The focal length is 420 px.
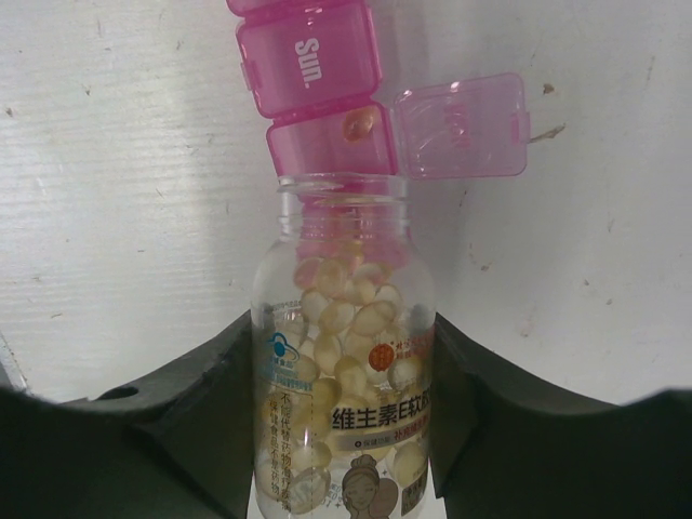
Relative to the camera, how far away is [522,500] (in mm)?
65

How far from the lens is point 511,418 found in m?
0.06

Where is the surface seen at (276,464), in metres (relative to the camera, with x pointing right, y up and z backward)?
(-0.017, -0.049, -0.102)

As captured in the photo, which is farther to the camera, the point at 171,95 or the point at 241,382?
the point at 171,95

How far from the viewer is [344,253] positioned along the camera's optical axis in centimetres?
10.1

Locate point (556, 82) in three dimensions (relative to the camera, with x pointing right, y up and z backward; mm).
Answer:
(75, 64, -149)

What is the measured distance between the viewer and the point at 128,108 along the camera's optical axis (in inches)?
5.78

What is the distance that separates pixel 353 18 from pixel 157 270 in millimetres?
121

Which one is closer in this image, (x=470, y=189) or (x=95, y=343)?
(x=470, y=189)

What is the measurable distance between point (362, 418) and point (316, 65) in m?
0.10

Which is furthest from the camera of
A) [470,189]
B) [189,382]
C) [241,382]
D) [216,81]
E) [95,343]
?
[95,343]

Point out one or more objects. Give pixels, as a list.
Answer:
- clear pill bottle (344, 324)

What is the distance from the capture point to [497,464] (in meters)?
0.07

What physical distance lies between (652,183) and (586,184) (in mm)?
27

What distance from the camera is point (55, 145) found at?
0.15 m

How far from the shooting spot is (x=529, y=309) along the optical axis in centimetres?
18.9

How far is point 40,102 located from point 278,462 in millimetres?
144

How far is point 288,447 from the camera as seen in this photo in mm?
100
